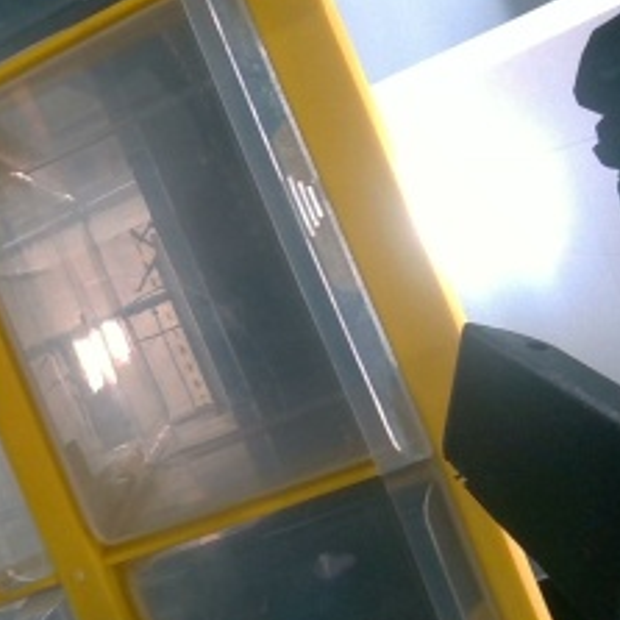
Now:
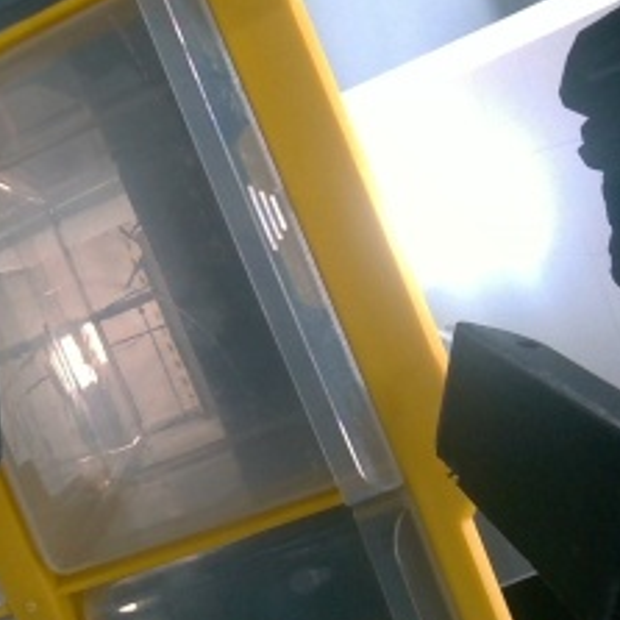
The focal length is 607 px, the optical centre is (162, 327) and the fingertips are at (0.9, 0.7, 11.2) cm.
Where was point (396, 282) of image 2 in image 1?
[424, 267]
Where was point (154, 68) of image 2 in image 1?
[196, 68]
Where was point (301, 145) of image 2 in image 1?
[335, 139]
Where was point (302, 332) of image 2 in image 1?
[338, 312]
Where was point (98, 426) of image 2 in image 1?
[131, 415]
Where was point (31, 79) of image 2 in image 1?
[65, 84]
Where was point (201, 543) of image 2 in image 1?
[240, 514]
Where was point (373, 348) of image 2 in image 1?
[404, 329]
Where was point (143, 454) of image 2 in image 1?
[171, 442]
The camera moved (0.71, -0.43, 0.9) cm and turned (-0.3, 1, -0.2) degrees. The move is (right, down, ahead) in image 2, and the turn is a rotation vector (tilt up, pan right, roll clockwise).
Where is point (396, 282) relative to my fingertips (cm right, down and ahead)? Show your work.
In image 1: (424, 267)
Lens distortion: small
Corrected for the turn = (424, 267) rotated by (0.3, -1, 0.2) degrees = (412, 265)
Shift in y = 265 − 282 = -17 px
Pixels from centre = 265 − 327 = -62 px
Depth = (focal length × move down − pixels from centre × move ahead) ÷ shift = (607 × (-0.43) − (-62) × 0.9) ÷ (-17) = (-261.01 − (-55.8)) ÷ (-17) = -205.21 ÷ (-17) = 12.1 cm
Right of the camera = (x − centre x) × depth ÷ focal length = (396 − 162) × 12.1 ÷ 607 = 4.7 cm
Down from the camera = (y − centre y) × depth ÷ focal length = (282 − 327) × 12.1 ÷ 607 = -0.9 cm
From the fingertips = (right, down, depth) − fingertips = (4.7, -0.9, 12.1) − (0.9, 0.7, 11.2) = (3.8, -1.6, 0.9) cm
Between the fingers? maybe
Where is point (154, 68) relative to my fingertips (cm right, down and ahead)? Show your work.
In image 1: (196, 68)
Lens distortion: small
Corrected for the turn = (196, 68) rotated by (0.3, -1, 0.2) degrees = (186, 65)
Shift in x = 186 − 154 = 32 px
Pixels from centre = 186 − 162 = 24 px
Depth = (focal length × move right − pixels from centre × move ahead) ÷ shift = (607 × 0.71 − 24 × 0.9) ÷ 32 = (430.97 − 21.6) ÷ 32 = 409.37 ÷ 32 = 12.8 cm
Right of the camera = (x − centre x) × depth ÷ focal length = (154 − 162) × 12.8 ÷ 607 = -0.2 cm
Down from the camera = (y − centre y) × depth ÷ focal length = (68 − 327) × 12.8 ÷ 607 = -5.5 cm
From the fingertips = (right, down, depth) − fingertips = (-0.2, -5.5, 12.8) − (0.9, 0.7, 11.2) = (-1.1, -6.2, 1.6) cm
Between the fingers? no
